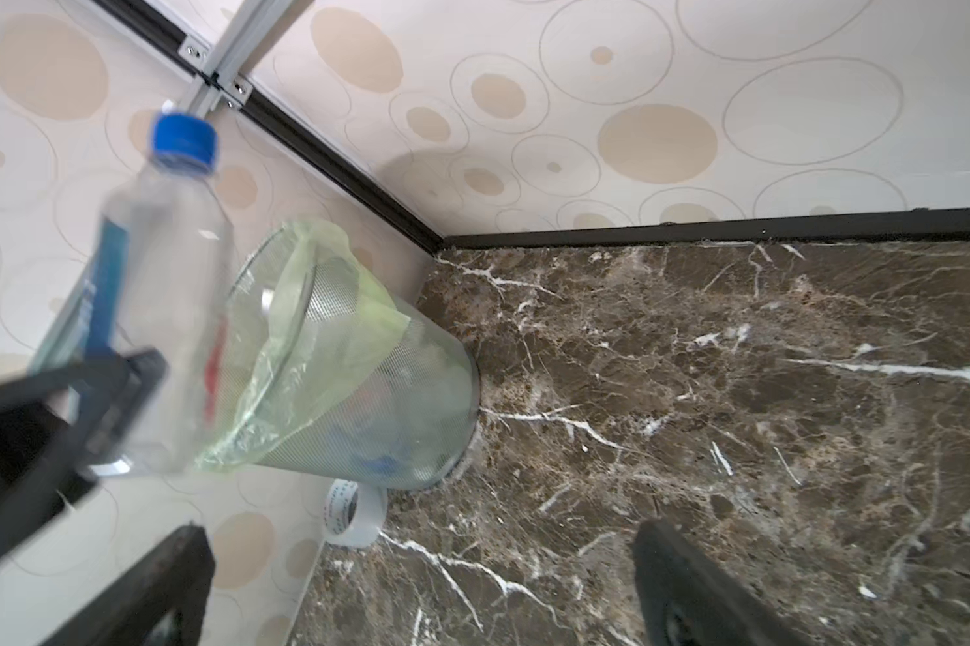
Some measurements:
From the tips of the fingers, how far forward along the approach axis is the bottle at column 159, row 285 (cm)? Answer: 12.9
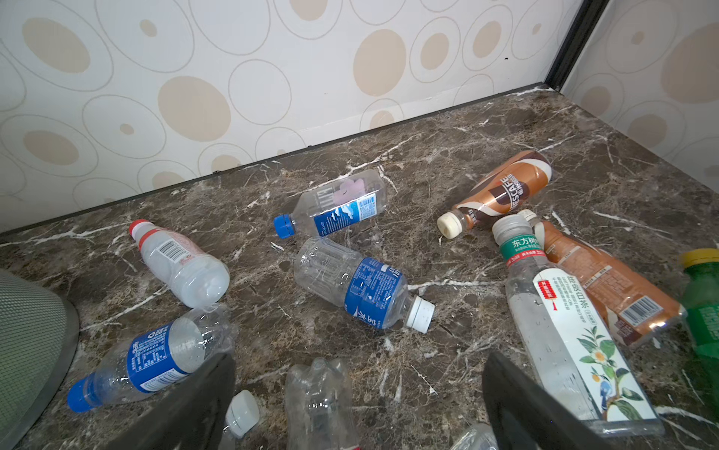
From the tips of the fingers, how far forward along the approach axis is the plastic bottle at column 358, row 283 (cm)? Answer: 14.8
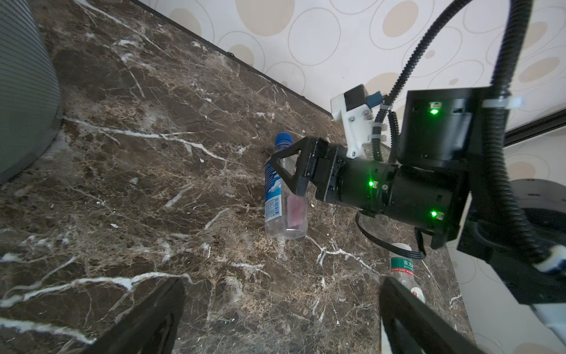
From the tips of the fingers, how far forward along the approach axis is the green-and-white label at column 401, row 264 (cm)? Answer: 20.9
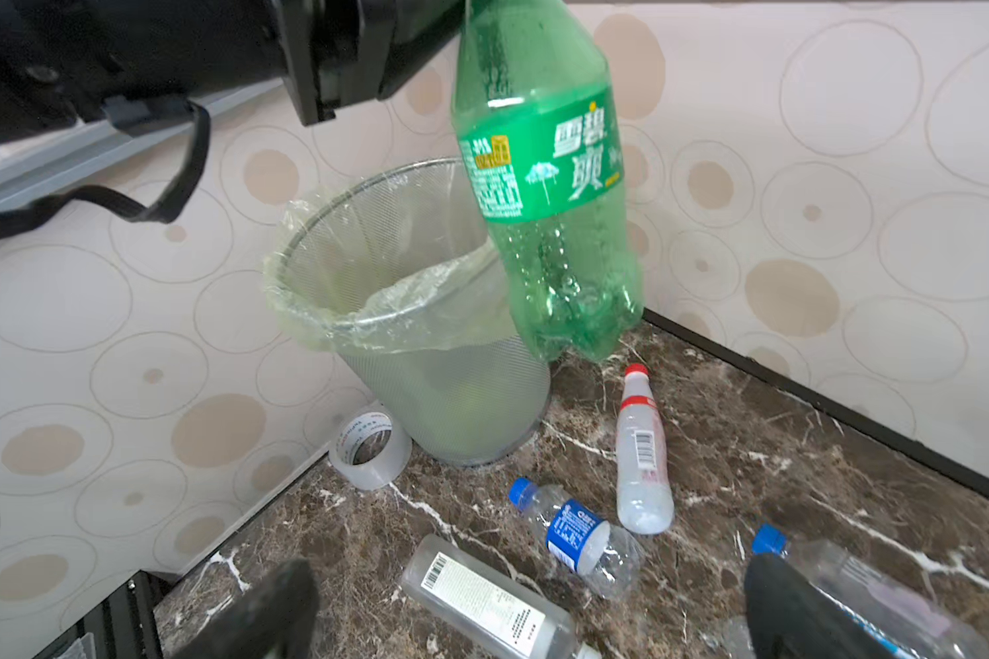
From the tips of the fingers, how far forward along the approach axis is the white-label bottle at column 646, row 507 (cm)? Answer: 25.8
